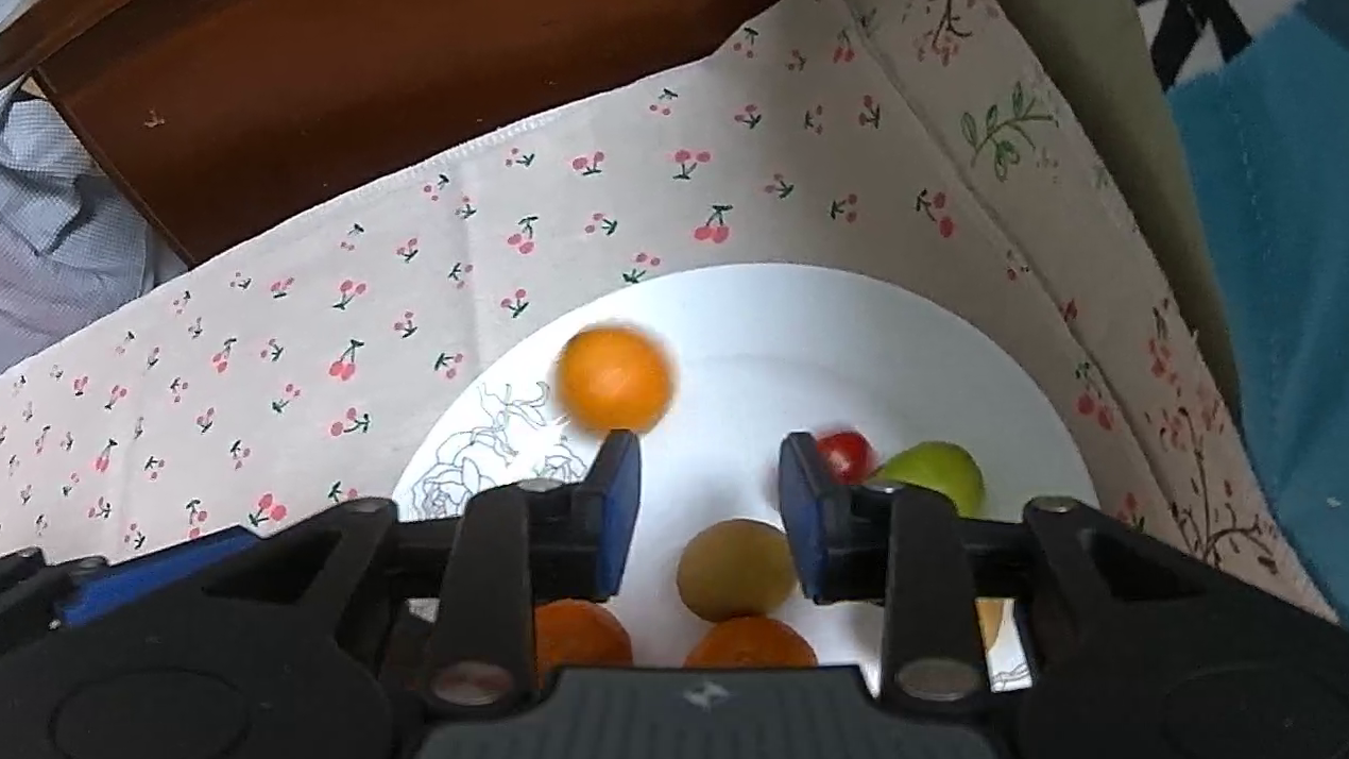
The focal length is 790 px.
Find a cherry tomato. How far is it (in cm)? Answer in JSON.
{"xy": [859, 458], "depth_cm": 19.7}
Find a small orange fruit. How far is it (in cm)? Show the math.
Position in the image: (611, 372)
Edges: (555, 382), (672, 376)
Size in the image = √((672 − 555)² + (382 − 376)²) = 117 px
Physical size ≈ 3.5 cm
Distance from the camera = focal length × physical size / size in the image = 790 × 3.5 / 117 = 23.6 cm
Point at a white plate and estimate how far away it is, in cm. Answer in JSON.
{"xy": [777, 348], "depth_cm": 24.0}
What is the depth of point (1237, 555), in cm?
12.2
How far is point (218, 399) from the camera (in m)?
0.294
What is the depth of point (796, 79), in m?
0.311
